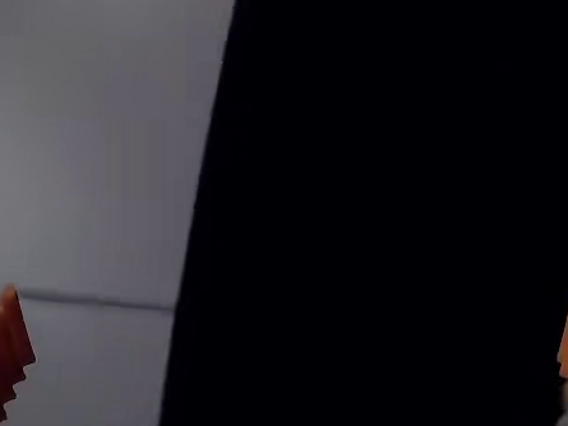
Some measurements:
Q1. What's the depth of the spot at [149, 130] in this frame? Answer in a sentence.
A1. Seen from the camera, the spot at [149, 130] lies at a depth of 32.3cm.

Q2. How far does the camera sit from the spot at [119, 296]? Tell me briefly.
A2. The depth of the spot at [119, 296] is 28.0cm.

Q3. Please determine how far apart the spot at [171, 49] and the spot at [149, 130] are. Answer in a sentence.
A3. Measured point to point, the spot at [171, 49] and the spot at [149, 130] are 5.3cm apart.

Q4. How far does the camera sit from the spot at [171, 49]? Tell me briefly.
A4. The scene depth at the spot at [171, 49] is 34.9cm.

Q5. the depth at the spot at [183, 79]? Answer in a sentence.
A5. The range from the camera to the spot at [183, 79] is 33.8cm.

Q6. How far from the spot at [64, 416] is the spot at [110, 123]? Answer in a sentence.
A6. The 3D distance between the spot at [110, 123] and the spot at [64, 416] comes to 14.4cm.

Q7. In this picture, how far from the camera is the spot at [86, 324]? Answer in a sentence.
A7. The camera sees the spot at [86, 324] at a depth of 27.4cm.

